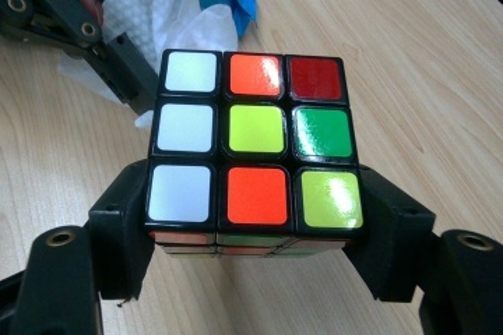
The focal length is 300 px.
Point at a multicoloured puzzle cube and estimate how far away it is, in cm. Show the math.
Pixel: (253, 186)
Endpoints: (148, 153), (355, 153)
Size in the image = 355 - 148 = 207 px
True size ~ 5.0 cm
Distance from the camera = focal length * true size / size in the image = 300 * 5.0 / 207 = 7.2 cm
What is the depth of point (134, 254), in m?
0.066
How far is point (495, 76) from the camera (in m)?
0.265
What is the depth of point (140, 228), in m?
0.069
